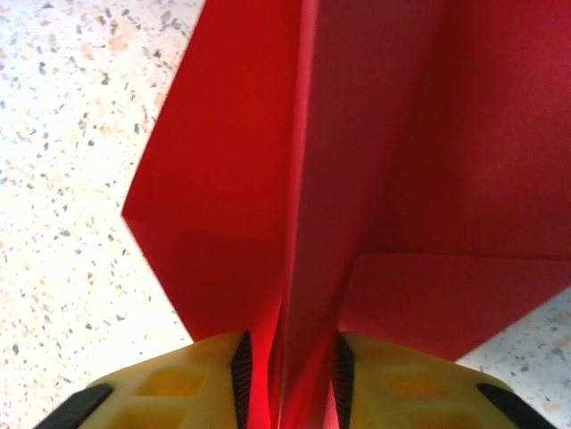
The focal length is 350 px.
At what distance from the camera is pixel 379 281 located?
96mm

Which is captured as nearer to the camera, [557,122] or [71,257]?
[557,122]

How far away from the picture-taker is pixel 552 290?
0.09m

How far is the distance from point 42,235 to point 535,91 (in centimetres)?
16.1

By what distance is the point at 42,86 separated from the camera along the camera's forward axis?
0.11 m

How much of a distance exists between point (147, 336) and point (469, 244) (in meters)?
0.12

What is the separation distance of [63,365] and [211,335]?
0.09m

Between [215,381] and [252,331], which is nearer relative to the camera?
[215,381]

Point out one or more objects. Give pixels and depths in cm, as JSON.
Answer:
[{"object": "paper plane", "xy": [358, 161], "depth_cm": 7.3}]

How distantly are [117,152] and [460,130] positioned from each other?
0.329 feet

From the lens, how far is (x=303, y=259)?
7.6 centimetres

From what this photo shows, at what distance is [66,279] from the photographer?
0.14 meters

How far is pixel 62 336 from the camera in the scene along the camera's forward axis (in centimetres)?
14.5

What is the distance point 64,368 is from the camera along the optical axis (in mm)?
151

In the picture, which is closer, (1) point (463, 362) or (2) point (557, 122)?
(2) point (557, 122)

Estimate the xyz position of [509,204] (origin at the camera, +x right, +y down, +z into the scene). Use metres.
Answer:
(0.054, -0.003, 0.083)

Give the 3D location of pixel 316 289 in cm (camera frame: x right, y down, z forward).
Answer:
(0.7, 1.7, 8.2)

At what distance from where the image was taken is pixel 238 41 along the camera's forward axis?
80mm
